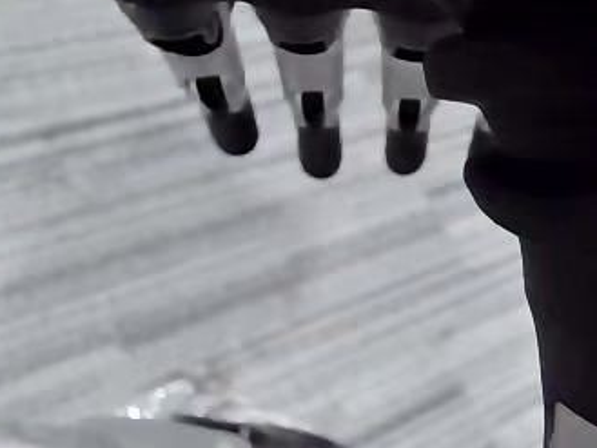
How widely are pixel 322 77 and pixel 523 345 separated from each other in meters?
0.55

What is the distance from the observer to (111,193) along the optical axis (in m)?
0.62

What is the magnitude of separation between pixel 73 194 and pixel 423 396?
0.42 m

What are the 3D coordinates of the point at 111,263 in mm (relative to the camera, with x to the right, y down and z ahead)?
(-187, 42, 588)

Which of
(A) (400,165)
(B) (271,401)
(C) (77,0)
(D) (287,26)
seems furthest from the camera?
(C) (77,0)

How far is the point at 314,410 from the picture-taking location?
0.55 m

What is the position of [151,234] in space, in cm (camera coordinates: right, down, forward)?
(-15.2, 1.3, 60.7)

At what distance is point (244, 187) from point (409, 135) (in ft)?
1.58

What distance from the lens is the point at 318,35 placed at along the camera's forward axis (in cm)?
13.0

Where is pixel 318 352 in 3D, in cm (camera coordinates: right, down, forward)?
(2.1, 13.6, 57.4)

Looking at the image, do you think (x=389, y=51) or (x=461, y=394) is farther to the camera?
(x=461, y=394)

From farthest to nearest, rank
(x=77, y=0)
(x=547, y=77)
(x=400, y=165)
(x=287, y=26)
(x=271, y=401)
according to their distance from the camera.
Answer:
(x=77, y=0)
(x=271, y=401)
(x=400, y=165)
(x=287, y=26)
(x=547, y=77)

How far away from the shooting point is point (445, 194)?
683 mm

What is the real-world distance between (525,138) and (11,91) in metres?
0.70

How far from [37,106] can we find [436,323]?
1.642 ft

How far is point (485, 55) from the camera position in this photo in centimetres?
6.1

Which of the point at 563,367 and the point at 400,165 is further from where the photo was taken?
the point at 400,165

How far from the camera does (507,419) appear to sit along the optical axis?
1.849 feet

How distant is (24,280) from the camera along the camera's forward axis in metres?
0.57

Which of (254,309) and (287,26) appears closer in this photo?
(287,26)

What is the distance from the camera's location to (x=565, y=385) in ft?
0.21

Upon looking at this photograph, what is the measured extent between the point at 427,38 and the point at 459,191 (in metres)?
0.60

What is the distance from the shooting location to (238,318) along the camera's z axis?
0.58 metres
